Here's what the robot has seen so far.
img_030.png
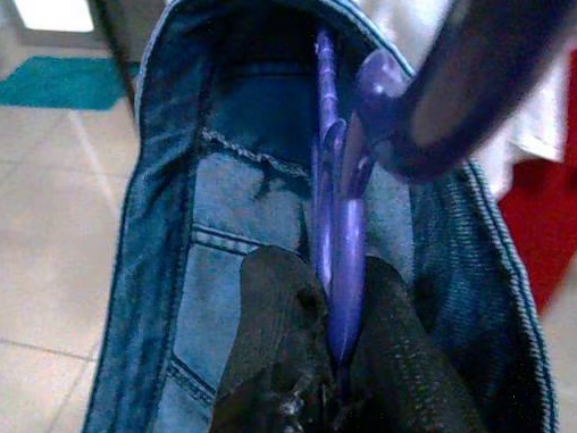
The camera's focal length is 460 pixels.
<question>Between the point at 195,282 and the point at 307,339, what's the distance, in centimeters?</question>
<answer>11.8</answer>
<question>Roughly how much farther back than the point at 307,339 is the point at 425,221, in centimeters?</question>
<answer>5.2</answer>
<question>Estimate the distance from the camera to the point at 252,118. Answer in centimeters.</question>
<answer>17.2</answer>
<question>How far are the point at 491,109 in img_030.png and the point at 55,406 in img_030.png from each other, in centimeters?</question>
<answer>95.2</answer>
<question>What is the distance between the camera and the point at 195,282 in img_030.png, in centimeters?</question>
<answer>17.6</answer>
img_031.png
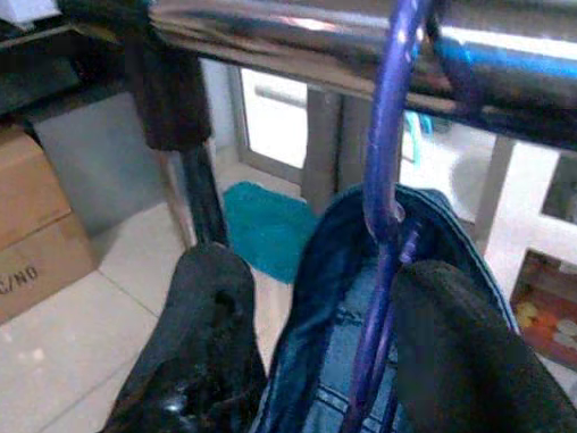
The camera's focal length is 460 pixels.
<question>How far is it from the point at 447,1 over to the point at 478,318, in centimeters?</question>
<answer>5.1</answer>
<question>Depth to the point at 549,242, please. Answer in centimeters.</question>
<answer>68.5</answer>
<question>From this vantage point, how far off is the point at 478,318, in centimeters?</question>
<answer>7.2</answer>
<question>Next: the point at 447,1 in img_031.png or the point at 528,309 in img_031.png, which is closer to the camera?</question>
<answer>point at 447,1 in img_031.png</answer>
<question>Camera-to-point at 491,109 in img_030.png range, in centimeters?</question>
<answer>5.7</answer>
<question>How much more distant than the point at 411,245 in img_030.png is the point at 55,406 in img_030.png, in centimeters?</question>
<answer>69.2</answer>
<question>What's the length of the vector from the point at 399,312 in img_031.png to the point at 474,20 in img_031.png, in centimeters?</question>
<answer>5.5</answer>
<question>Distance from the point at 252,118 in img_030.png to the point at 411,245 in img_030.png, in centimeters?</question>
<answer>8.0</answer>
